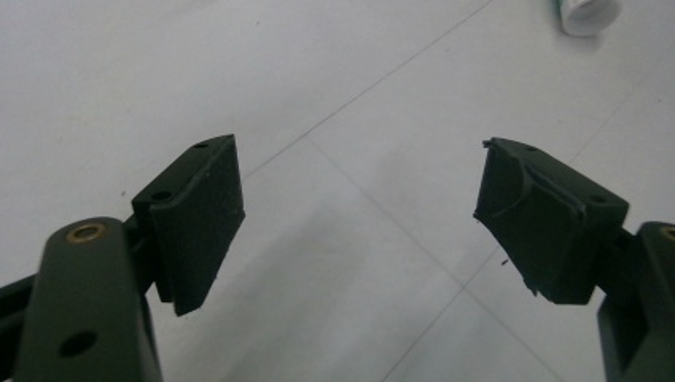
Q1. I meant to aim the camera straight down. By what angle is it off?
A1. 26 degrees.

